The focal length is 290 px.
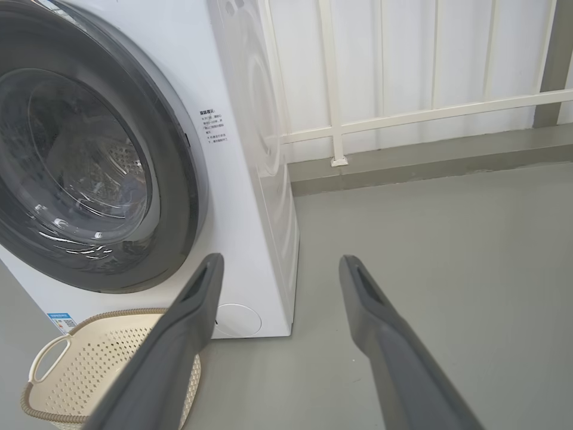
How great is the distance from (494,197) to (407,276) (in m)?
0.509

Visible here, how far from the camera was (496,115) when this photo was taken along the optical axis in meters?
1.249

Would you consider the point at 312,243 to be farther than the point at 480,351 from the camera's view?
Yes

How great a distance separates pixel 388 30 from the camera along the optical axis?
3.512 ft

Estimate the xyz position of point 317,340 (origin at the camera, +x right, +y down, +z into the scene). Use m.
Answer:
(0.066, 0.263, 0.615)

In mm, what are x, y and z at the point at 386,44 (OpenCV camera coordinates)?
(372, -634, 1091)

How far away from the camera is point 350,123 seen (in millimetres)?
1200

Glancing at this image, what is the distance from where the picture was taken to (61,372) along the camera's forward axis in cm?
53.6

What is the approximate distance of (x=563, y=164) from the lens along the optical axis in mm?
1108

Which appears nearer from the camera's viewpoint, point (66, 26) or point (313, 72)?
point (66, 26)

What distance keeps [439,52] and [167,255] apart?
119.2 cm

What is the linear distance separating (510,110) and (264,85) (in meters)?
1.172

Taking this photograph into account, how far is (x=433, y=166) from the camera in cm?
119.1

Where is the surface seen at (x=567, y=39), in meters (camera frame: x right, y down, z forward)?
(0.997, -0.622, 1.020)

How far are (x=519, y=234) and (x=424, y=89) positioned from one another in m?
0.657

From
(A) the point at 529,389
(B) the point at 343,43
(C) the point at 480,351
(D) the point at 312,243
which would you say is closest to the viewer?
(A) the point at 529,389

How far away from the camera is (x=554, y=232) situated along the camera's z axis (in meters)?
0.785

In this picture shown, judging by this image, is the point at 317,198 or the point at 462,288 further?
the point at 317,198

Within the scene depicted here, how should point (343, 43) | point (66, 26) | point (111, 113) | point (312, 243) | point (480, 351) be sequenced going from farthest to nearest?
point (343, 43), point (312, 243), point (480, 351), point (111, 113), point (66, 26)

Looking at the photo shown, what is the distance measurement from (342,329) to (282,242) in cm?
22.5

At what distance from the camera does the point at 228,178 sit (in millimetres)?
439

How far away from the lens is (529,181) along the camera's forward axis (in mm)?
1047

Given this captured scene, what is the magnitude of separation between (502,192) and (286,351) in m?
0.917
